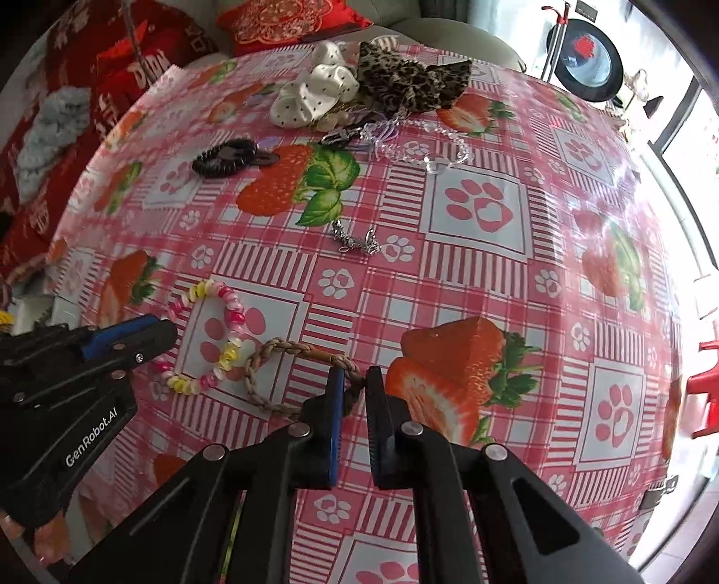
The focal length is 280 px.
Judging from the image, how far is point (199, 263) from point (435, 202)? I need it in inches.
about 6.5 in
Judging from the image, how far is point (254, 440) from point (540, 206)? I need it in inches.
about 9.5 in
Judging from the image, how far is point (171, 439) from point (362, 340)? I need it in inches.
about 5.5 in
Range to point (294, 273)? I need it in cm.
about 15.9 cm
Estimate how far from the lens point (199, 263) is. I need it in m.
about 0.169 m
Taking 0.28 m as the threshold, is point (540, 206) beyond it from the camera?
no
